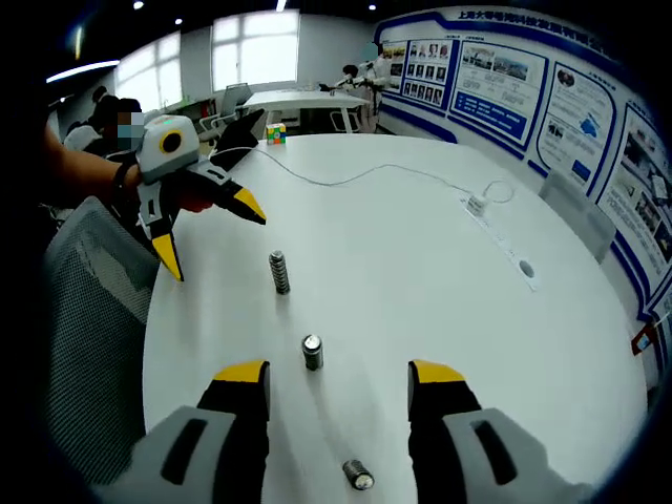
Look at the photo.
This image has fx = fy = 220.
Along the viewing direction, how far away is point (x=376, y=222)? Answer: It's about 34.2 centimetres away.
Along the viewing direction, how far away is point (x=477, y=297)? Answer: It's about 25.3 centimetres away.
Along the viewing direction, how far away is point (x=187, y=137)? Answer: It's about 17.0 centimetres away.
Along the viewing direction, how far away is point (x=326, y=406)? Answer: It's about 16.3 centimetres away.
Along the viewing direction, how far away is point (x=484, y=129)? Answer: It's about 164.4 centimetres away.
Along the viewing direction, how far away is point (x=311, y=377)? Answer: It's about 18.1 centimetres away.
